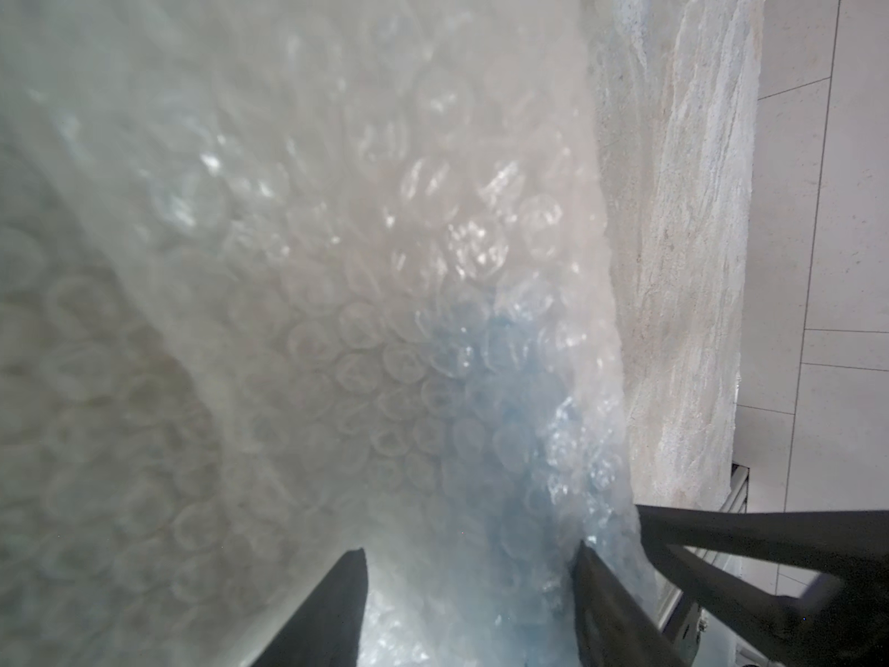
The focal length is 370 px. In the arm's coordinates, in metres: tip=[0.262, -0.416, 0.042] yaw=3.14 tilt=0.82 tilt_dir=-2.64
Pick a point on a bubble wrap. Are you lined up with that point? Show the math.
Bubble wrap: pixel (215, 438)
Spot straight below the gripper: (414, 508)
Gap right in the picture ≈ -0.049 m
Gap up in the picture ≈ 0.034 m
Picture right, in the arm's axes = (cos(yaw), sin(yaw)) = (cos(3.14), sin(3.14)) = (-1.000, 0.002)
Picture up, in the arm's axes = (-sin(yaw), cos(yaw)) = (-0.002, -1.000)
Move = gap right · picture right + gap up · picture up = -0.049 · (-1.000, 0.002) + 0.034 · (-0.002, -1.000) = (0.049, -0.034) m
Goal = tip + move = (0.262, -0.416) + (0.049, -0.034) = (0.311, -0.450) m
Distance to move = √(0.049² + (-0.034)²) = 0.060 m
Lined up (within 0.02 m)? 0.060 ≥ 0.02, so no
